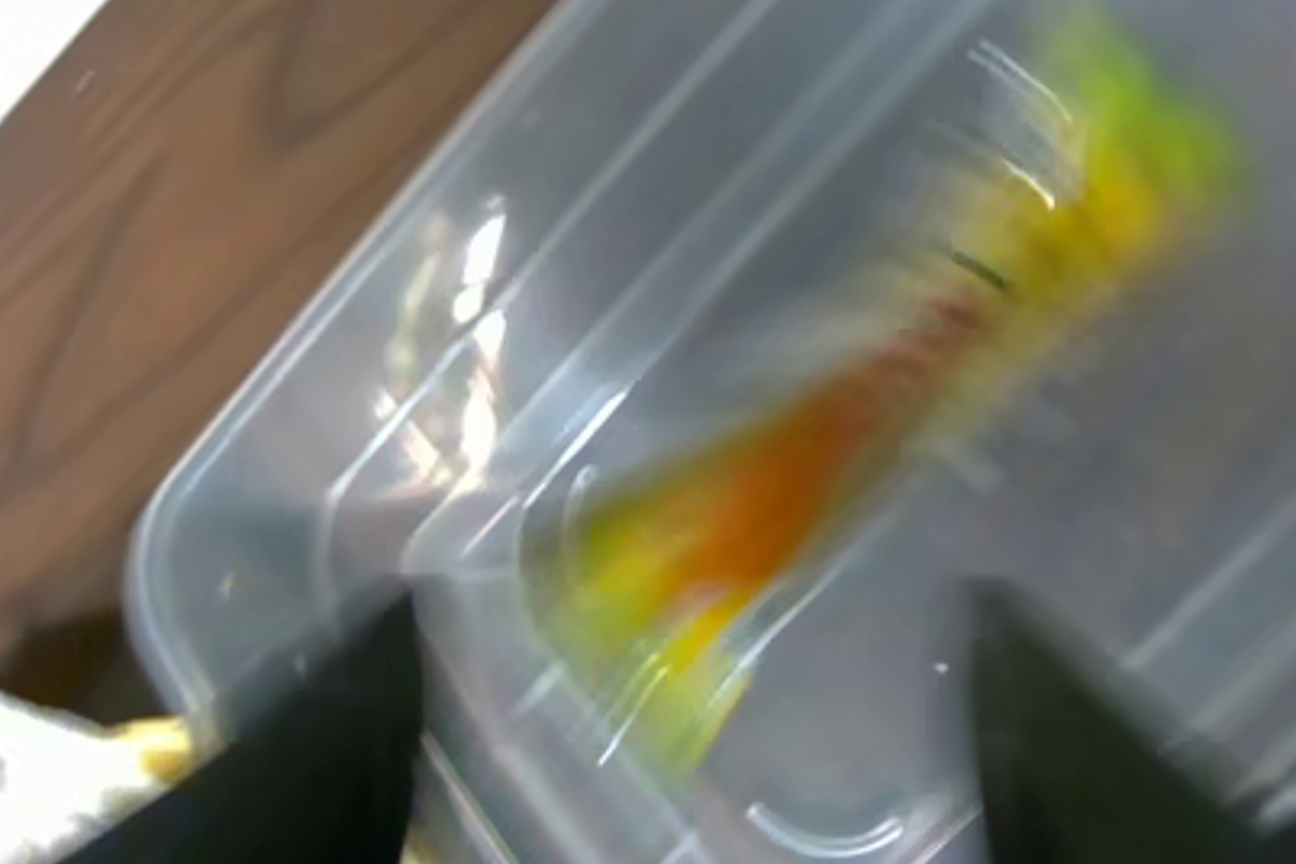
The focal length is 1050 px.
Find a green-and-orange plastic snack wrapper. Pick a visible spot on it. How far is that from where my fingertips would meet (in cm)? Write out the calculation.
Where the fingertips would meet: pixel (681, 670), depth ≈ 9.5 cm
Green-and-orange plastic snack wrapper: pixel (1091, 182), depth ≈ 21.6 cm
Forward = object depth - fingertip depth = 21.6 - 9.5 = 12.1 cm
Right of the fingertips ≈ 8.5 cm
Down from the fingertips ≈ -5.6 cm
Distance = √(forward² + right² + down²) = √(12.1² + 8.5² + (-5.6)²) = 15.8 cm
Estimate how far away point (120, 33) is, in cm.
33.1
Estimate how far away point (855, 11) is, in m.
0.24
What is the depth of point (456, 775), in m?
0.24
